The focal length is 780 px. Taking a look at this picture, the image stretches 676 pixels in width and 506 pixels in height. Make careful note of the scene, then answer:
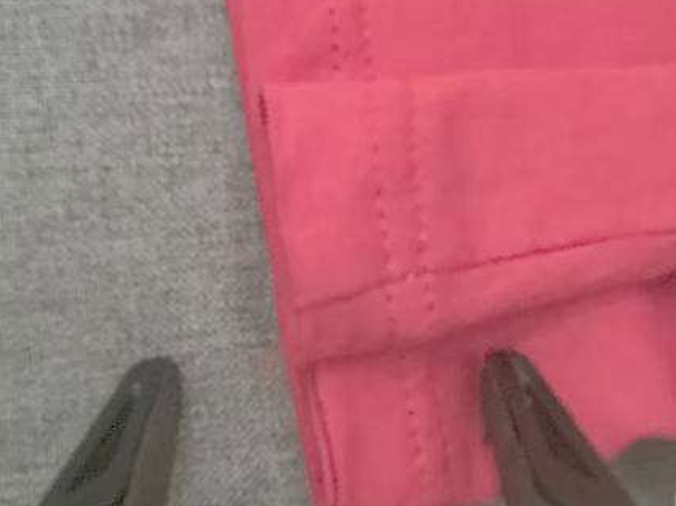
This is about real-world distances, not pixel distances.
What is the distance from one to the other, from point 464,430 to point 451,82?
45 mm

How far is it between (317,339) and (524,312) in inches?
1.13

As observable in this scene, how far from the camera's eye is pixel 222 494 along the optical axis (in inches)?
3.88

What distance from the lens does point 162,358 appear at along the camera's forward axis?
0.10 metres

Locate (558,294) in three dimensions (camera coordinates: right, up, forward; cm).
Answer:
(2.8, -0.5, 10.0)

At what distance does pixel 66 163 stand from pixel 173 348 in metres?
0.03

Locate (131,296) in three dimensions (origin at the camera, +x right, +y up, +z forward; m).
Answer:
(-0.026, -0.005, 0.098)

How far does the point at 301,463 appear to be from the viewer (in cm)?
10.1

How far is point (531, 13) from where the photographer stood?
11.4cm

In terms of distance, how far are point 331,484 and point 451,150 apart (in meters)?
0.04

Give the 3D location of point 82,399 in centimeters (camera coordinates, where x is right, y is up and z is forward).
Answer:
(-3.2, -1.8, 9.6)

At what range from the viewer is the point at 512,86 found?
0.334 ft

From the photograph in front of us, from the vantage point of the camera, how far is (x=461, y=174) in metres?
0.10

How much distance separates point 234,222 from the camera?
0.335ft

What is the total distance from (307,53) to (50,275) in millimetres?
43

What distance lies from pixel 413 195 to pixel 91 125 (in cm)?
4.1

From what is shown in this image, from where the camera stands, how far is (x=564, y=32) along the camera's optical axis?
0.376ft

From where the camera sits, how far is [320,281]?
94 mm
